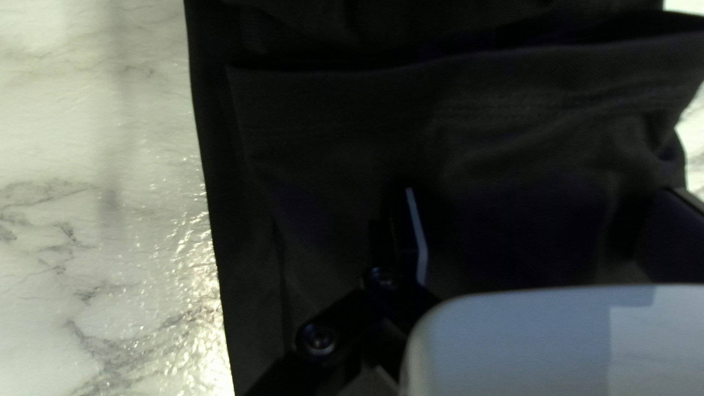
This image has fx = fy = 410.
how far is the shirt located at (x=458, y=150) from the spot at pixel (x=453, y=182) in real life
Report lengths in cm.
1.2cm
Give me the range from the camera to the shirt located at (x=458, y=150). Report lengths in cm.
15.0cm
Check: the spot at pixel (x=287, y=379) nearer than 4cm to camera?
no
